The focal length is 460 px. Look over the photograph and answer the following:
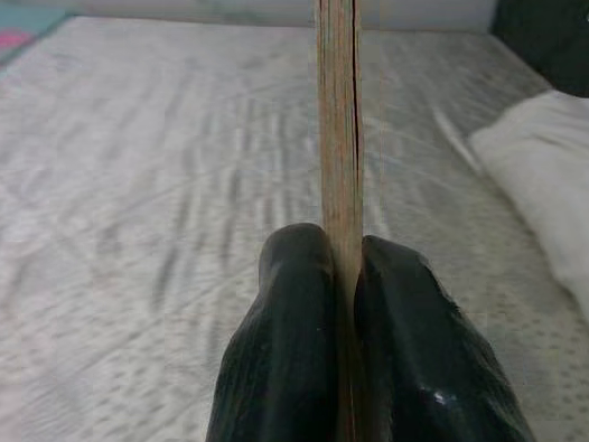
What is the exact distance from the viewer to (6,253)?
1.810 ft

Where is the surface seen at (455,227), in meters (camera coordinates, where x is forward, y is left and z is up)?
(0.634, -0.222, -0.010)

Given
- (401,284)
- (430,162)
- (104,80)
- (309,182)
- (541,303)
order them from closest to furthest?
(401,284) → (541,303) → (309,182) → (430,162) → (104,80)

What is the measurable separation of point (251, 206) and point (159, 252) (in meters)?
0.142

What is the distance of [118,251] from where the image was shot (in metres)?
0.562

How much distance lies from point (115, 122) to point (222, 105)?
7.46 inches

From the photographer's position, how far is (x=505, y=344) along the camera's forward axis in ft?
1.587

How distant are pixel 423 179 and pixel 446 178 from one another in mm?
39

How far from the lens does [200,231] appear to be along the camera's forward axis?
0.596 meters

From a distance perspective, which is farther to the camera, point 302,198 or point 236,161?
point 236,161

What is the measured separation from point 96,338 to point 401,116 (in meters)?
0.658

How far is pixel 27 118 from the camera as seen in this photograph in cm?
80.8

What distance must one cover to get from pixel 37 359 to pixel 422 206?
0.505 metres

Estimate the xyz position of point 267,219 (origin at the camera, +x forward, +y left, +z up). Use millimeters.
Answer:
(619, 36, 1)

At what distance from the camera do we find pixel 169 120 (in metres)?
0.820

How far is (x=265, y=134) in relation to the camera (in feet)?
2.618

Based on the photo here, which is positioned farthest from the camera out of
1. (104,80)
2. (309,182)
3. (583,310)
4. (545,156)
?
(104,80)

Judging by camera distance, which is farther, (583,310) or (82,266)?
(82,266)

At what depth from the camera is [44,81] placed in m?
0.923

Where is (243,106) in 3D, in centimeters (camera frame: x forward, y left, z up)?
(87.3, 9.5, 21.3)

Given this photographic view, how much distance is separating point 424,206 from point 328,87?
23.78 inches

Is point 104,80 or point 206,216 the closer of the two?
point 206,216

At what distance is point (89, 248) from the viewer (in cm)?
56.4
